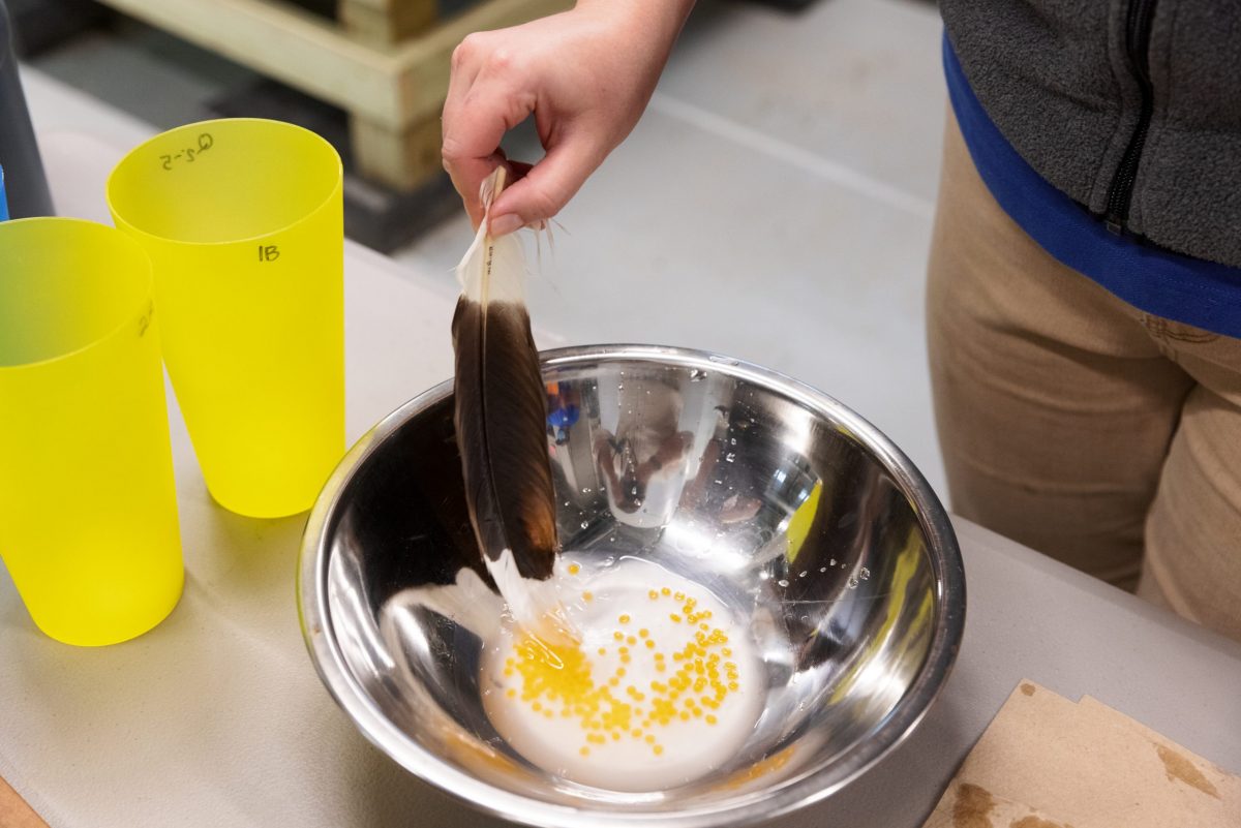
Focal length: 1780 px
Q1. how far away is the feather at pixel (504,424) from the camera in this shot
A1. 709 mm

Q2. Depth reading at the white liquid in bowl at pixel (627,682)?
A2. 715 mm

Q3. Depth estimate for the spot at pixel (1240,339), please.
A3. 753 mm

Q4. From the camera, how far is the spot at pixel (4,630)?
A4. 728 mm

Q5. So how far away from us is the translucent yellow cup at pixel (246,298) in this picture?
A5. 689 mm

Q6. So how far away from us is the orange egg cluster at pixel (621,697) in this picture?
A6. 710 mm

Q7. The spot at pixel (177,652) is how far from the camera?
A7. 721 mm

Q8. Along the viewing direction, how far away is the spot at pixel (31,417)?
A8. 629 mm

